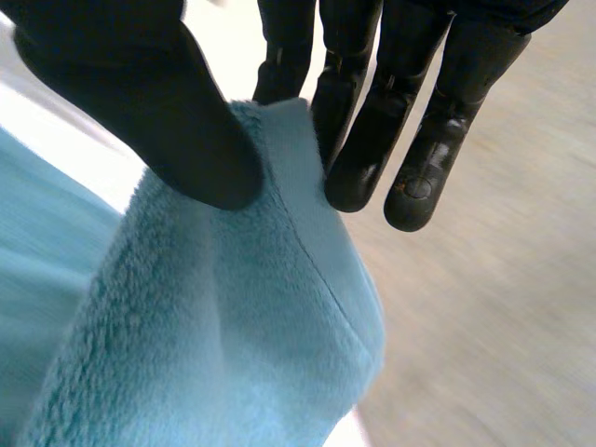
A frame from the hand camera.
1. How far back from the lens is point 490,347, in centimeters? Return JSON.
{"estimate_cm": 50.3}
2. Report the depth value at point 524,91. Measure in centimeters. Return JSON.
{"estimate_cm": 61.1}
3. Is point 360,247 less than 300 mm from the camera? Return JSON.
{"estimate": false}
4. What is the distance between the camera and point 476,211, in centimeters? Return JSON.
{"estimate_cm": 57.9}
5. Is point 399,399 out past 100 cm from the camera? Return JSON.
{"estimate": false}
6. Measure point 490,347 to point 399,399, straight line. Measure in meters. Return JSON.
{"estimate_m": 0.148}
